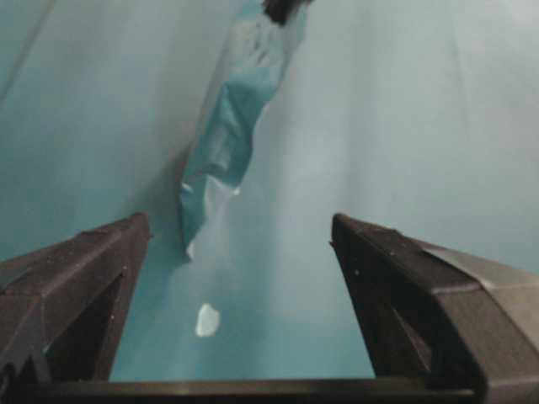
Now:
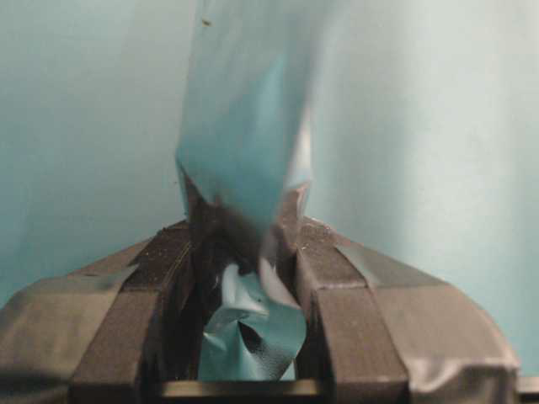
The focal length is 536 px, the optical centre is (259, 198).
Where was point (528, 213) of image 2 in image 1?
[354, 185]
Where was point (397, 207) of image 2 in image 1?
[283, 173]
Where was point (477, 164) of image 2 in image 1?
[330, 158]
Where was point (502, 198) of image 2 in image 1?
[341, 176]
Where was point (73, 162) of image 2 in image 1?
[108, 128]
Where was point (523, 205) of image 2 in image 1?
[352, 181]
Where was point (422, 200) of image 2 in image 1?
[297, 171]
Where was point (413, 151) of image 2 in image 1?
[295, 147]
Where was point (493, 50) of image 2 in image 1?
[348, 102]
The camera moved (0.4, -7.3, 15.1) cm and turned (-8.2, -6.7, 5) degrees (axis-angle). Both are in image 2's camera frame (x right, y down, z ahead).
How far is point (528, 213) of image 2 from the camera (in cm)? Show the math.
Match in image 1: (354, 185)
Lens distortion: small
Without the rotation = (354, 185) rotated by (8.2, 6.7, -5) degrees = (417, 94)
Disparity in y = 94 - 213 = -119 px
Pixels from centre = 94 - 198 = -104 px
Depth = (focal length * move down - pixels from centre * move ahead) / disparity = (536 * (-7.3) - (-104) * 15.1) / (-119) = (-3912.8 - (-1570.4)) / (-119) = -2342.4 / (-119) = 19.7 cm
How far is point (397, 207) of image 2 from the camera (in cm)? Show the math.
Match in image 1: (283, 173)
Lens distortion: small
Without the rotation = (283, 173) rotated by (8.2, 6.7, -5) degrees = (342, 89)
Disparity in y = 89 - 207 = -118 px
Pixels from centre = 89 - 198 = -109 px
Depth = (focal length * move down - pixels from centre * move ahead) / disparity = (536 * (-7.3) - (-109) * 15.1) / (-118) = (-3912.8 - (-1645.9)) / (-118) = -2266.9 / (-118) = 19.2 cm
